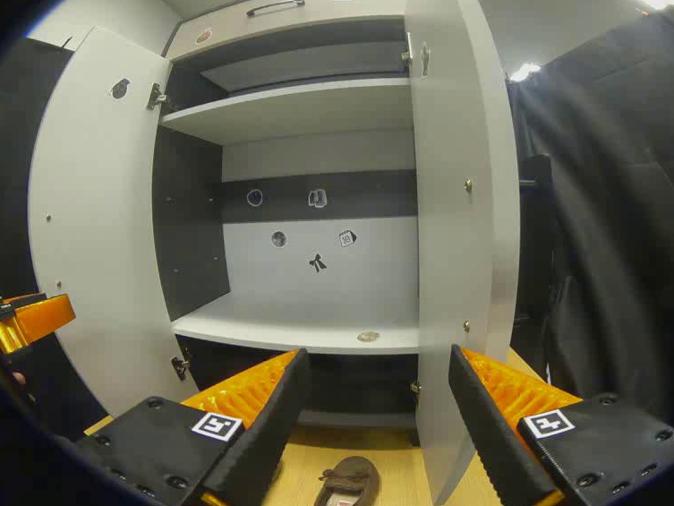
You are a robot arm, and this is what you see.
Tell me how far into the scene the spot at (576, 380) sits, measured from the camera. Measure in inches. 25.0 inches
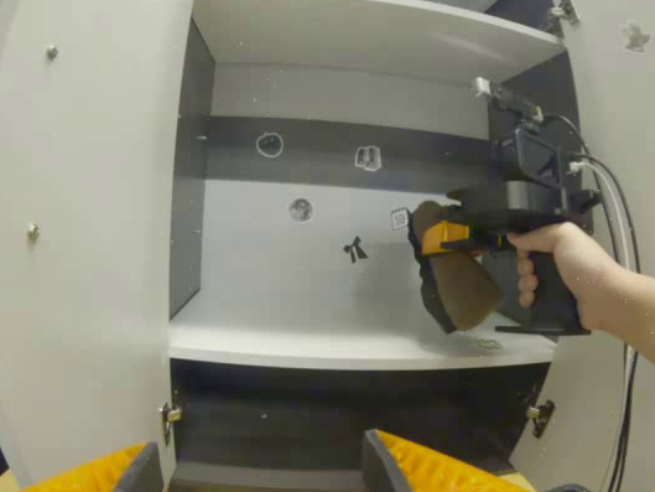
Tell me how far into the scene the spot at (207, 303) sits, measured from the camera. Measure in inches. 22.6 inches
